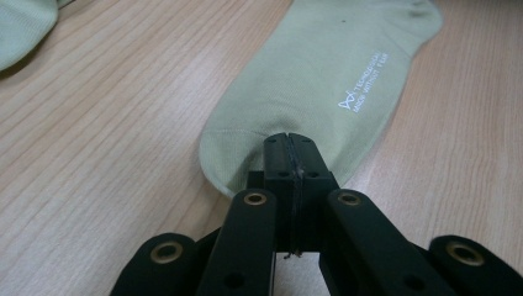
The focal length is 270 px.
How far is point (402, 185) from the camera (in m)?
0.119
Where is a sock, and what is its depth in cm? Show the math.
Position in the image: (316, 88)
Opposite edges: (260, 51), (379, 134)
Span in pixels = sqrt((379 - 260)^2 + (134 - 51)^2) = 145 px
Actual span: about 7.4 cm
Depth = focal length * actual span / span in pixels = 270 * 7.4 / 145 = 13.8 cm
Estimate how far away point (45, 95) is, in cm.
11.3
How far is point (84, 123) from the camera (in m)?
0.111
